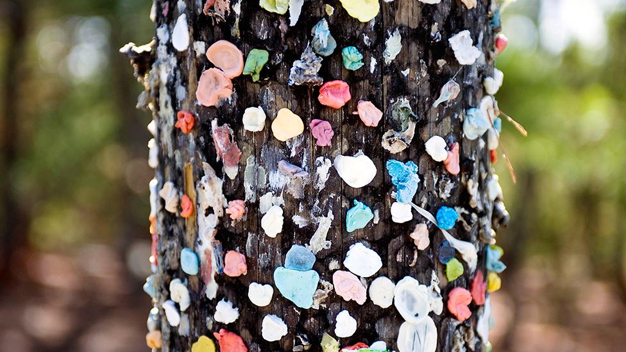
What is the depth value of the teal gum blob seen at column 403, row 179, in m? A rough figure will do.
0.61 m
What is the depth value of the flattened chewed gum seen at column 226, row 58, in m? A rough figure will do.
0.61 m
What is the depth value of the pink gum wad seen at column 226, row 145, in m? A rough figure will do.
0.62 m
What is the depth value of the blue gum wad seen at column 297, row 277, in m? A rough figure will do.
0.61 m
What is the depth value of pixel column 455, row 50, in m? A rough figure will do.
0.62 m
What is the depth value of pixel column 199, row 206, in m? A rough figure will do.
0.64 m
